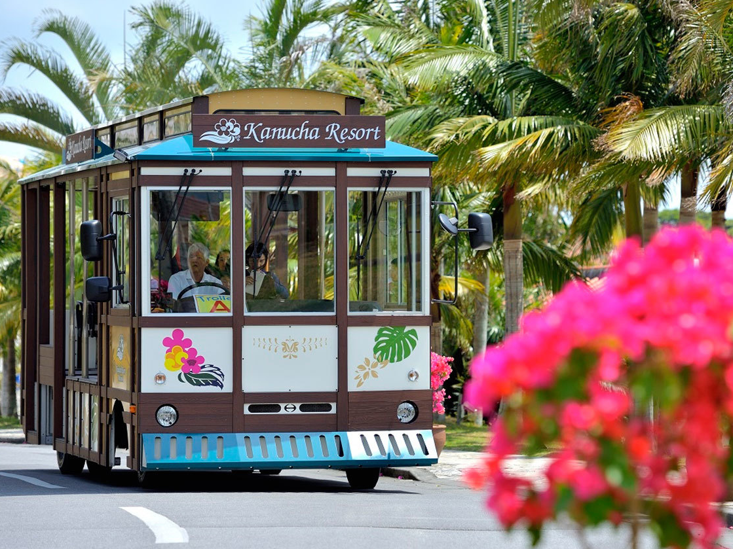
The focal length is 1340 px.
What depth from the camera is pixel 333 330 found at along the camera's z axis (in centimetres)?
1187

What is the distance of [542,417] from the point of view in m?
3.41

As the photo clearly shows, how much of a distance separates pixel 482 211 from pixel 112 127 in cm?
1235

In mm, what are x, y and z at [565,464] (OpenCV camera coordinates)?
(504, 481, 3385)

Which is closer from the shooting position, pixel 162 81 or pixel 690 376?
pixel 690 376

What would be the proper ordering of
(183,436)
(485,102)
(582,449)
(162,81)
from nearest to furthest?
(582,449) → (183,436) → (485,102) → (162,81)

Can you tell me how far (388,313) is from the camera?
39.6ft

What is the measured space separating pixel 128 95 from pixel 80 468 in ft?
43.0

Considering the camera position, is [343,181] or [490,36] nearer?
[343,181]

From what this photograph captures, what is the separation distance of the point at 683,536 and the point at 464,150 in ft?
47.6

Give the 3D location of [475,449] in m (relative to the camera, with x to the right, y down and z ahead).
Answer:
(1.55, 2.49, 18.98)

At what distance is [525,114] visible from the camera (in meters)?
19.9

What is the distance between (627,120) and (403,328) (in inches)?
210

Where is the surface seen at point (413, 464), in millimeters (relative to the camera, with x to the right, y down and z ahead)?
(410, 1650, 11611)

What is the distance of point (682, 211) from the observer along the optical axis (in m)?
18.0

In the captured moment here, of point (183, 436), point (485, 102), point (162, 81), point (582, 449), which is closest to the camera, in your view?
point (582, 449)

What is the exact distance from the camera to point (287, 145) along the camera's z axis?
39.0 feet

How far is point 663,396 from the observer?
334 cm

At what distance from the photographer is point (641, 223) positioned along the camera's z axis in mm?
20772

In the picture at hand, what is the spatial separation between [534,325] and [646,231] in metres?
18.2

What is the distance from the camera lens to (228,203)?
1182 cm

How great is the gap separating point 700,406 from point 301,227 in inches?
347

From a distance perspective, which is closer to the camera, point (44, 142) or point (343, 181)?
point (343, 181)
